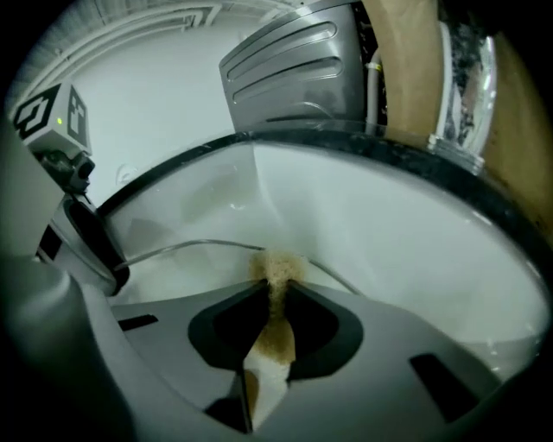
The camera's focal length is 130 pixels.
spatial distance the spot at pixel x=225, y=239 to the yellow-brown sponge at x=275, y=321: 4.5 inches
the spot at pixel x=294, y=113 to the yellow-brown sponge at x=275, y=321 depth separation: 7.8 inches
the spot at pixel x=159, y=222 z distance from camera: 5.2 inches
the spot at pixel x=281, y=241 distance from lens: 7.1 inches
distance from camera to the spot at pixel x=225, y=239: 6.5 inches
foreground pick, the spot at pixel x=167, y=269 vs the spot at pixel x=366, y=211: The spot at pixel x=366, y=211
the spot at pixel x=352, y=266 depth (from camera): 4.5 inches
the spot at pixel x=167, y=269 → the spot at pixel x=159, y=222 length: 2.4 inches
